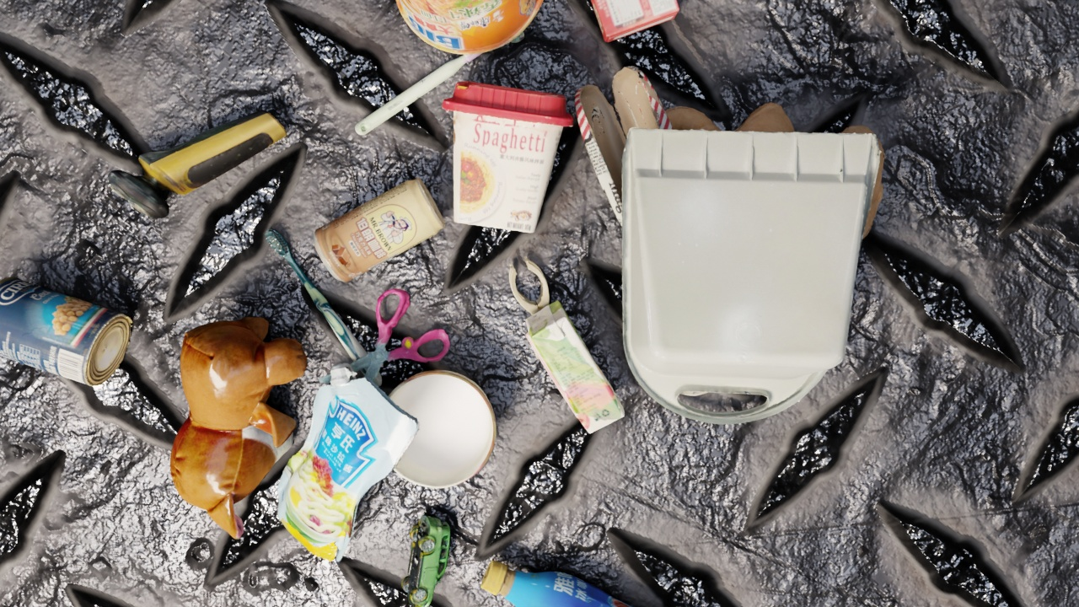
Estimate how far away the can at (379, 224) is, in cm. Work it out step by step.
Endpoints: (321, 261), (434, 201)
Actual size ≈ 12.3 cm
Size in the image = √((434 − 321)² + (261 − 201)²) = 128 px
Focal length ≈ 770 px
Depth = focal length × actual size ÷ size in the image = 770 × 12.3 ÷ 128 = 74.0 cm
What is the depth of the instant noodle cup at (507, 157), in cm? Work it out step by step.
Endpoints: (507, 87), (507, 230)
Actual size ≈ 13.4 cm
Size in the image = 230 − 87 = 143 px
Depth = focal length × actual size ÷ size in the image = 770 × 13.4 ÷ 143 = 72.2 cm
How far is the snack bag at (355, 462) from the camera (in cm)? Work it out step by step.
Endpoints: (380, 389), (292, 535)
Actual size ≈ 16.3 cm
Size in the image = √((380 − 292)² + (535 − 389)²) = 170 px
Depth = focal length × actual size ÷ size in the image = 770 × 16.3 ÷ 170 = 73.8 cm
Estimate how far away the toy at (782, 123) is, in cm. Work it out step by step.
Endpoints: (666, 110), (872, 226)
Actual size ≈ 22.7 cm
Size in the image = √((872 − 666)² + (226 − 110)²) = 236 px
Depth = focal length × actual size ÷ size in the image = 770 × 22.7 ÷ 236 = 74.1 cm
